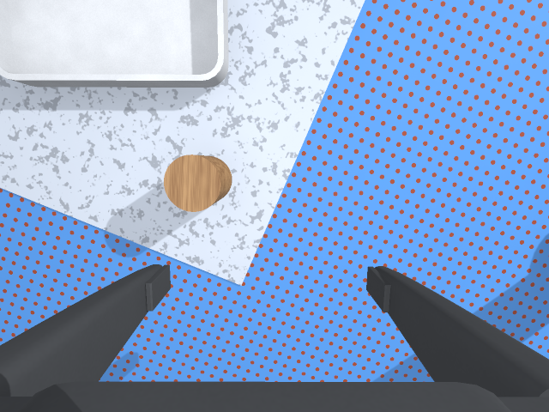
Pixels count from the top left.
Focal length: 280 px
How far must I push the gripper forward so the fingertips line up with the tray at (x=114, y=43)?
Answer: 0.114 metres.
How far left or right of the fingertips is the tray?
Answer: Left 0.117 metres.
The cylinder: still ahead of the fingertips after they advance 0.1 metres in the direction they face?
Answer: No.
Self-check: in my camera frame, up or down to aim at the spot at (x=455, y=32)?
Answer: Up.
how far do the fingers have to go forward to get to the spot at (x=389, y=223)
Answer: 0.114 metres.
